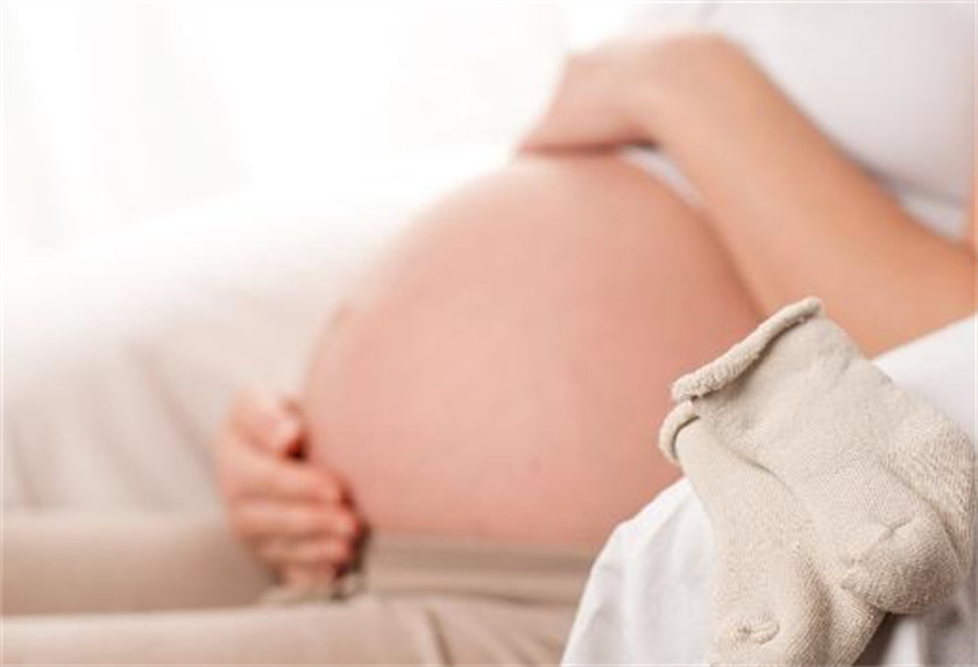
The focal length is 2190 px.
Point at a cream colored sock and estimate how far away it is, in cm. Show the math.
Location: (847, 453)
Edges: (742, 342), (962, 577)
Span in pixels = sqrt((962 - 742)^2 + (577 - 342)^2) = 322 px
Real span ≈ 9.1 cm
Distance = focal length * real span / span in pixels = 2190 * 9.1 / 322 = 61.9 cm
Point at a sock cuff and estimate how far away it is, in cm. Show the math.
Location: (744, 351)
Edges: (674, 399), (819, 300)
Span in pixels = sqrt((819 - 674)^2 + (399 - 300)^2) = 176 px
Real span ≈ 5.1 cm
Distance = focal length * real span / span in pixels = 2190 * 5.1 / 176 = 63.5 cm
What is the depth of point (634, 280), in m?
0.825
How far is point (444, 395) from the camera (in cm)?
84.8
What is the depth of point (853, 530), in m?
0.604
